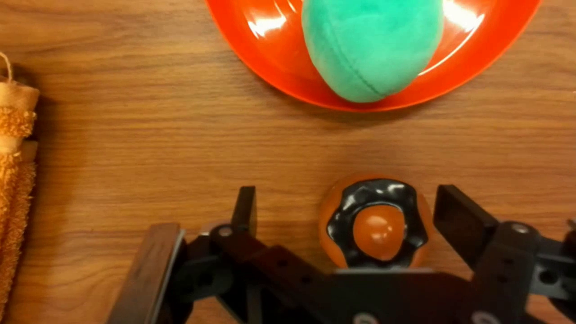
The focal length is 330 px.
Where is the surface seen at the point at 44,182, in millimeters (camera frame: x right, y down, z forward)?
(-164, 12, 221)

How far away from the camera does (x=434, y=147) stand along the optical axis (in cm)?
19.9

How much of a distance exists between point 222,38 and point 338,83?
90mm

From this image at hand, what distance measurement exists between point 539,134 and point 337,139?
117mm

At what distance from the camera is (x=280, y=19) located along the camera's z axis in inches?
7.77

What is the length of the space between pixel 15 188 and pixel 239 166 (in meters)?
0.136

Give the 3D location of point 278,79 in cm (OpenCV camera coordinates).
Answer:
(-0.6, -4.7, 18.6)

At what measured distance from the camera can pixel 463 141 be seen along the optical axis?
19.7 cm

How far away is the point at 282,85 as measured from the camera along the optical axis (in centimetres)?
18.4

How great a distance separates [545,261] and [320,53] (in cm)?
11.7

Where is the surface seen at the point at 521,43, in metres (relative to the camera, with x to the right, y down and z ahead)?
(0.134, -0.069, 0.190)

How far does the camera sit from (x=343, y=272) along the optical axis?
3.88 inches

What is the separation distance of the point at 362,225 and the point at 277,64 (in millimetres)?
104

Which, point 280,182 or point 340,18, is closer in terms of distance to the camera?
point 340,18

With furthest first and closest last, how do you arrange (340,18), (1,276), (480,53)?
(1,276) → (480,53) → (340,18)

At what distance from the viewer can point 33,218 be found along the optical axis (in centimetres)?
22.3

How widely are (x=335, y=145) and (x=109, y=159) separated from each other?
14.7cm

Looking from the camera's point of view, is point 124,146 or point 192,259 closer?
point 192,259

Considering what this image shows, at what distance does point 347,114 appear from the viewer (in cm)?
20.2

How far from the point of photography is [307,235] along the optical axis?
8.25 inches

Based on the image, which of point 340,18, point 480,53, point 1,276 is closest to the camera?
point 340,18

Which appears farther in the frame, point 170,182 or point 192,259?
point 170,182

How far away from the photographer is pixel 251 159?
0.209 m
